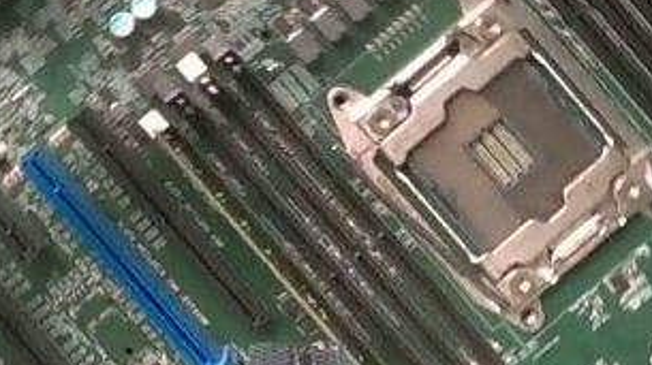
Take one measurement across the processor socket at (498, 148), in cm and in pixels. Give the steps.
True span ≈ 8.5 cm
Edges: (417, 56), (591, 253)
Apparent span = √((591 - 417)² + (253 - 56)²) = 263 px
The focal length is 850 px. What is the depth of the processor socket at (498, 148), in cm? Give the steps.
Distance from the camera = focal length · true span / apparent span = 850 · 8.5 / 263 = 27.5 cm
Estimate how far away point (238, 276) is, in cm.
27.6
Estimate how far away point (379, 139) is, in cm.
27.1
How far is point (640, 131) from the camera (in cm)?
27.5
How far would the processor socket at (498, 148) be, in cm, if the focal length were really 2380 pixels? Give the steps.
Distance from the camera = focal length · true span / apparent span = 2380 · 8.5 / 263 = 76.9 cm
